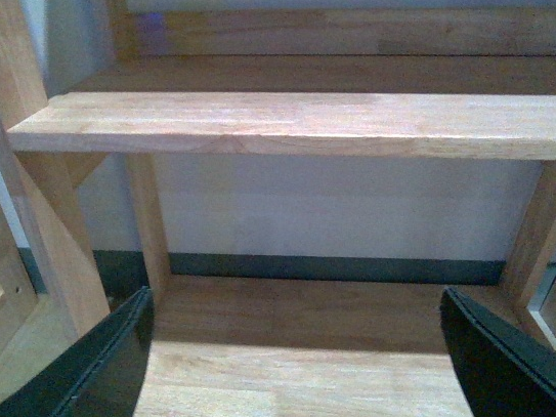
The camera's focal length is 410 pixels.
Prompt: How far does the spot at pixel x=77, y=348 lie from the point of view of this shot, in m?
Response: 0.075 m

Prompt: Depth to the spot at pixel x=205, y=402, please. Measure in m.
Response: 0.556 m

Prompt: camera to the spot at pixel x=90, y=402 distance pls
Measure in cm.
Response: 6.8 cm

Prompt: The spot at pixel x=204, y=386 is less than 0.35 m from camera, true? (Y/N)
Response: N

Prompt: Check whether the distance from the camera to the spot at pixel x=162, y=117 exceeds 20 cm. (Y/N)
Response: Y

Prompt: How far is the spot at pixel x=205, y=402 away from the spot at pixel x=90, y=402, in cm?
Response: 54.6 cm

